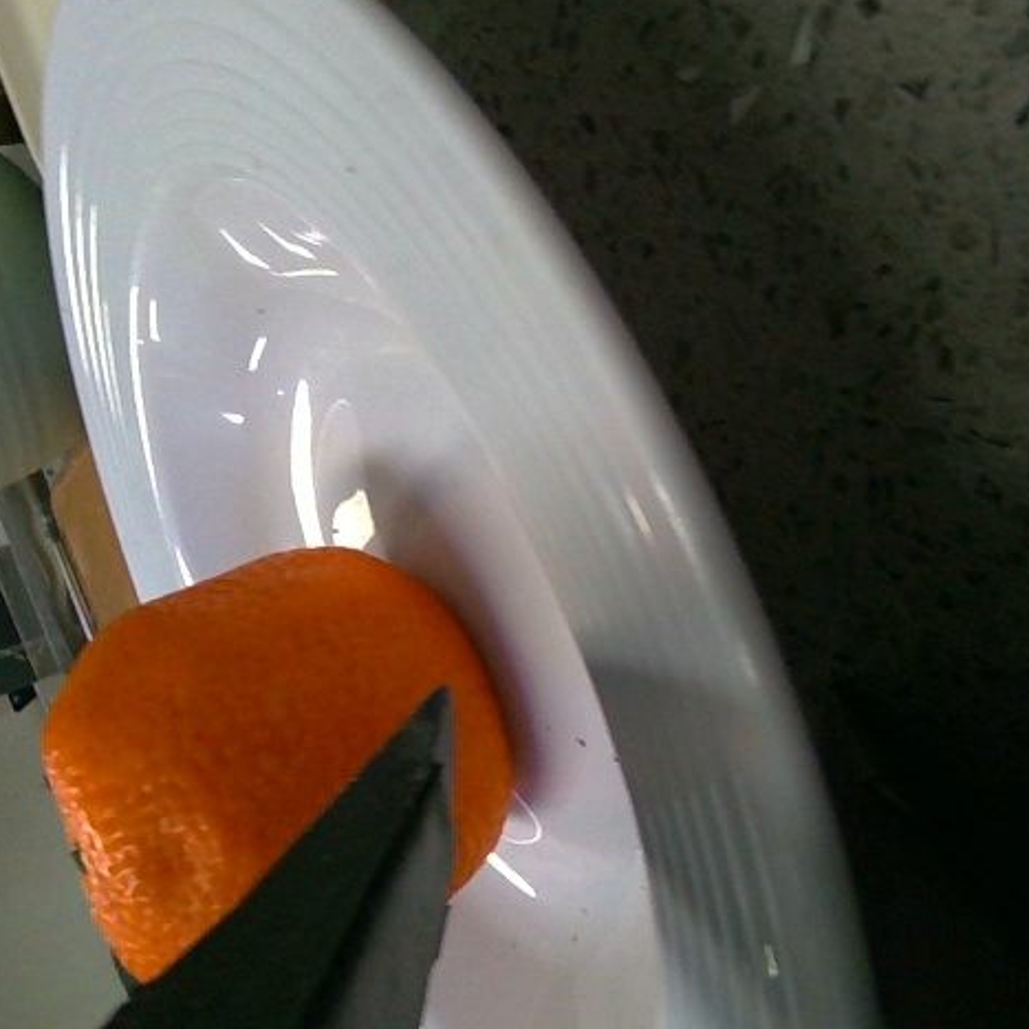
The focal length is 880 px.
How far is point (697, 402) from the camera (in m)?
0.10
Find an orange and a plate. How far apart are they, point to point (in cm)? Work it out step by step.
Orange: at (225, 708), depth ~ 12.3 cm
Plate: at (342, 336), depth ~ 14.4 cm
Gap in the image plane ~ 5.8 cm
Depth gap = 14.4 - 12.3 = 2.1 cm
Straight-line distance = sqrt(gap in the image plane**2 + depth gap**2) = sqrt(5.8**2 + 2.1**2) = 6.2 cm
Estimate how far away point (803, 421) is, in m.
0.09
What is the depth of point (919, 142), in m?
0.07
